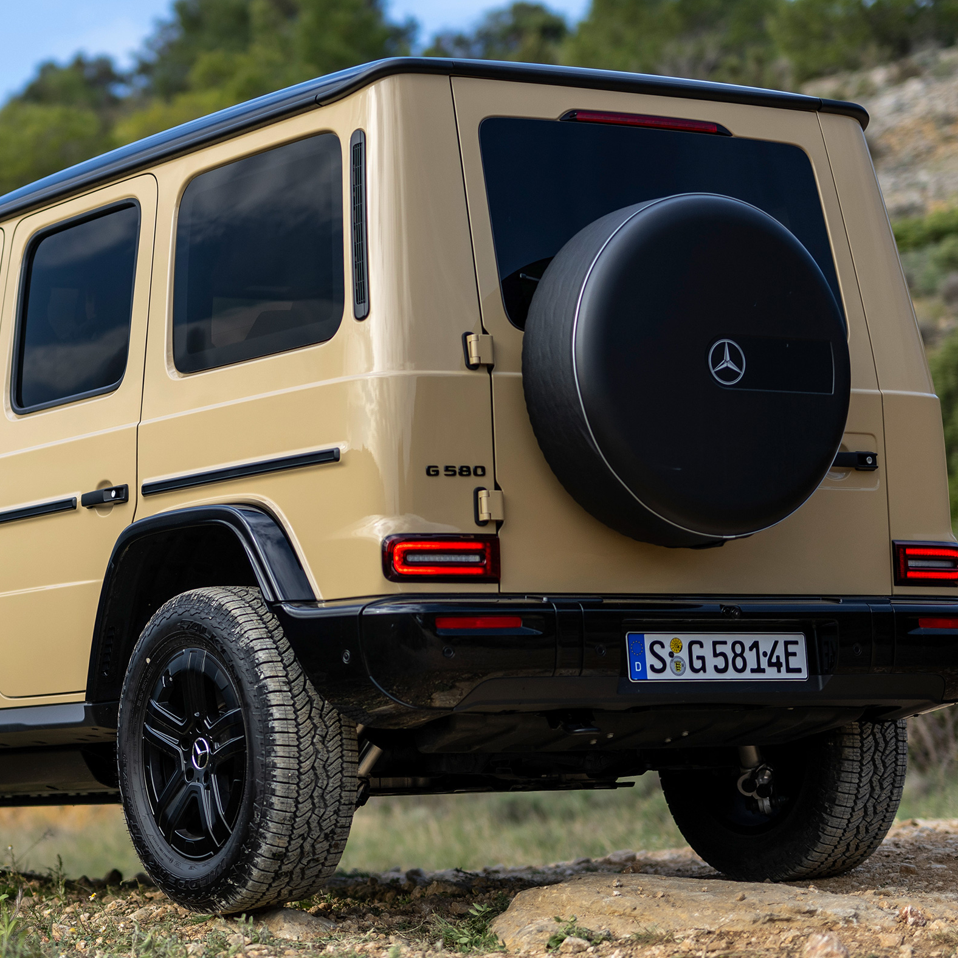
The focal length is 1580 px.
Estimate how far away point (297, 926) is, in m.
4.01
